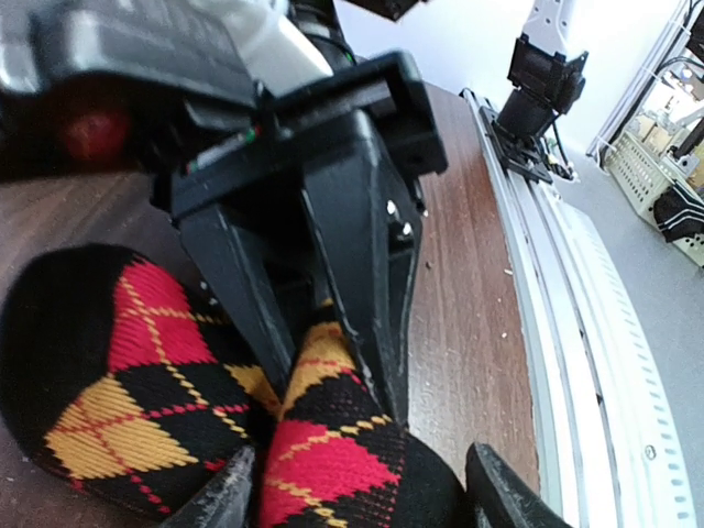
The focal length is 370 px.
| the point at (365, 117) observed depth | 91 mm. |
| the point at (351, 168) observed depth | 89 mm. |
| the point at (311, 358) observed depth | 99 mm. |
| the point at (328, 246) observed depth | 93 mm. |
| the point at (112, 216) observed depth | 155 mm. |
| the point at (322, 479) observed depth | 70 mm. |
